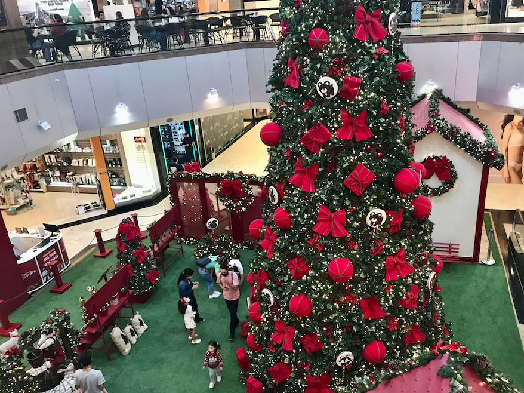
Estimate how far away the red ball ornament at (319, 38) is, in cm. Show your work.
Edges: (318, 27), (318, 49)
True size ≈ 23.1 cm
Size in pixels = 49 − 27 = 22 px
Focal length ≈ 450 px
Depth = focal length × true size / size in pixels = 450 × 23.1 / 22 = 472.5 cm
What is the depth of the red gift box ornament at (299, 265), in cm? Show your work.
Edges: (291, 277), (308, 264)
True size ≈ 25.6 cm
Size in pixels = √((308 − 291)² + (277 − 264)²) = 21 px
Depth = focal length × true size / size in pixels = 450 × 25.6 / 21 = 548.6 cm
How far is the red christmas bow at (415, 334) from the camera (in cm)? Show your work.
Edges: (412, 323), (412, 343)
True size ≈ 27.3 cm
Size in pixels = 343 − 323 = 20 px
Depth = focal length × true size / size in pixels = 450 × 27.3 / 20 = 614.2 cm
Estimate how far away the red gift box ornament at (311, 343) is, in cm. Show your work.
Edges: (307, 334), (315, 351)
True size ≈ 24.4 cm
Size in pixels = √((315 − 307)² + (351 − 334)²) = 19 px
Depth = focal length × true size / size in pixels = 450 × 24.4 / 19 = 577.9 cm
